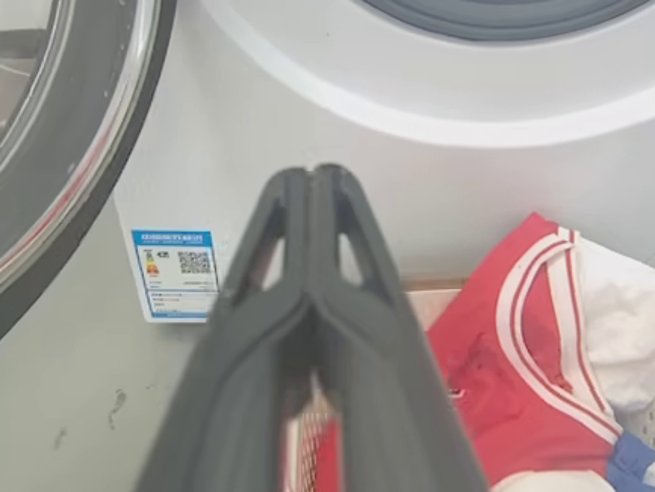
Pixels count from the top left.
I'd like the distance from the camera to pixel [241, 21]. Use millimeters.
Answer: 511 mm
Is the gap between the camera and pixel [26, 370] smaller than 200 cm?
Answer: yes
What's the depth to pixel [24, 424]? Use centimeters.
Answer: 68.6 cm
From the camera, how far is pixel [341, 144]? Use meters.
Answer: 0.559 m
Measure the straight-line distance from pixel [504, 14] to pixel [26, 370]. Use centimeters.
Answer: 54.5 cm
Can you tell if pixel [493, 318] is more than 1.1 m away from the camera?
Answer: no
